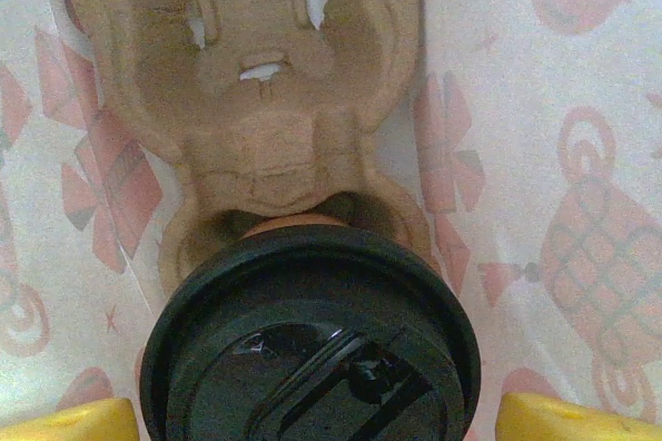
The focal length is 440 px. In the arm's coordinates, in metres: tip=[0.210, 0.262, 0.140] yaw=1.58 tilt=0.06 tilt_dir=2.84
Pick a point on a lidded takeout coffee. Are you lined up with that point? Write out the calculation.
Lidded takeout coffee: pixel (309, 371)
Going straight down, the gripper lands at: (317, 398)
Offset right in the image: about -0.002 m
Offset up in the image: about 0.008 m
Image right, in the arm's axes = (cos(yaw), sin(yaw)) = (cos(1.58), sin(1.58)) = (-0.009, 1.000)
Image up, in the arm's axes = (-sin(yaw), cos(yaw)) = (-1.000, -0.009)
Move = offset right * image right + offset up * image up = -0.002 * (-0.009, 1.000) + 0.008 * (-1.000, -0.009) = (-0.008, -0.002) m
Goal = tip + move = (0.210, 0.262) + (-0.008, -0.002) = (0.202, 0.260) m
Distance to move = sqrt((-0.008)^2 + (-0.002)^2) = 0.008 m
Lined up (within 0.02 m)? 0.008 < 0.02, so yes
